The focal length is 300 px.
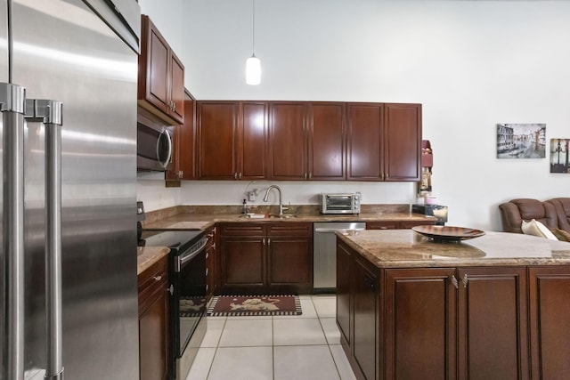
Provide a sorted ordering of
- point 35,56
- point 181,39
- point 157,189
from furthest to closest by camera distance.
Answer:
point 181,39 → point 157,189 → point 35,56

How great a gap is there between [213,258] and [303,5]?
3.58 meters

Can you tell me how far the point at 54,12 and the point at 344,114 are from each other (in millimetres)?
3488

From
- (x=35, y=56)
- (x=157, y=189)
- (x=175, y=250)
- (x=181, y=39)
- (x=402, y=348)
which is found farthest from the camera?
(x=181, y=39)

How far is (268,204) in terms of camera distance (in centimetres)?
415

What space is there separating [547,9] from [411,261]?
202 inches

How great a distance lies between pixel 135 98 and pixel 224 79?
3.39 metres

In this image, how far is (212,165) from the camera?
12.3ft

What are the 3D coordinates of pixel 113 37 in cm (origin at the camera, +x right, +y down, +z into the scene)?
(-46, -41, 79)

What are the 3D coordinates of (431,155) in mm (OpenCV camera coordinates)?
(2015, -478, 4094)

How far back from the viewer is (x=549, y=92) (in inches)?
169

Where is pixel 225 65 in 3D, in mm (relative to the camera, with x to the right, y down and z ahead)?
(-814, -1713, 4090)

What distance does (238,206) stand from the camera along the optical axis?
13.5 ft

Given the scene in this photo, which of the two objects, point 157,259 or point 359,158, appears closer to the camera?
point 157,259

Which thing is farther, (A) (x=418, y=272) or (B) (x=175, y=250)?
(B) (x=175, y=250)

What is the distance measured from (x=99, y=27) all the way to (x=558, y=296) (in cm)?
225

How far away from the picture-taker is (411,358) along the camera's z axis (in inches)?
58.6

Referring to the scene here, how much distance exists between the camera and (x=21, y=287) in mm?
446

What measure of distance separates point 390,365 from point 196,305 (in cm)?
139

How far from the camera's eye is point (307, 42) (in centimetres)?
414

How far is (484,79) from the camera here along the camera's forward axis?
4.25 metres

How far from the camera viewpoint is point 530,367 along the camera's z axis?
1.53m

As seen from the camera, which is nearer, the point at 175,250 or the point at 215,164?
the point at 175,250
